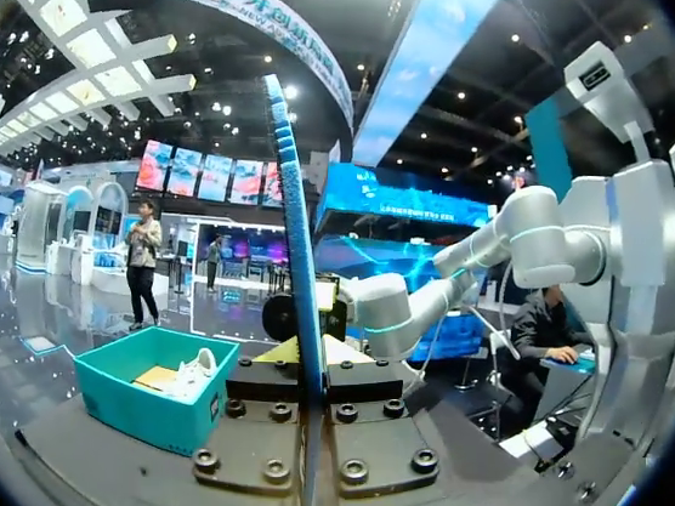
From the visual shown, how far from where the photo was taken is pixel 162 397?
0.299 meters

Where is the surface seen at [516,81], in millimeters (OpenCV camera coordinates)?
(3320, -3048, 3019)

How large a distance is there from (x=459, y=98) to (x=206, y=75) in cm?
489.7

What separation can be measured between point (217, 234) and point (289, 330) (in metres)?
6.114

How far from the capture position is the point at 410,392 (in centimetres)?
70.7

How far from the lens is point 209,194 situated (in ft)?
18.879

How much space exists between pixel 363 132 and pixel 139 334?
5075 millimetres

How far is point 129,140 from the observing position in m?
4.730

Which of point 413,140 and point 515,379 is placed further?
point 413,140

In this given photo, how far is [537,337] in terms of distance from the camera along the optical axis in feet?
3.476

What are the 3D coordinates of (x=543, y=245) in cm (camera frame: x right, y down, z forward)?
(34.8, -0.8, 33.1)

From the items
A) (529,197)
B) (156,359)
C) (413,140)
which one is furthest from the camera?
(413,140)

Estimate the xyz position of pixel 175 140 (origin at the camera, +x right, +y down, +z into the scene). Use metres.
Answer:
(-4.254, -2.950, 5.310)

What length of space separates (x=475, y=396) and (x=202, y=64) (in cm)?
602.1

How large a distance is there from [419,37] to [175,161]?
243.26 inches

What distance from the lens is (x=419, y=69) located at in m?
2.889

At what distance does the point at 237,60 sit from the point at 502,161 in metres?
6.617

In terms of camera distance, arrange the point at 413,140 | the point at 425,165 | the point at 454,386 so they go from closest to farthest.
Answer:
the point at 454,386
the point at 413,140
the point at 425,165

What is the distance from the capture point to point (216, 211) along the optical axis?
19.144 ft

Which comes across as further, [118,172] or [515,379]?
[118,172]

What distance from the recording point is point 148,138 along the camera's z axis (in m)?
4.966

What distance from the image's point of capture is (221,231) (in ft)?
18.902

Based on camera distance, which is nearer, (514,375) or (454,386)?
(514,375)
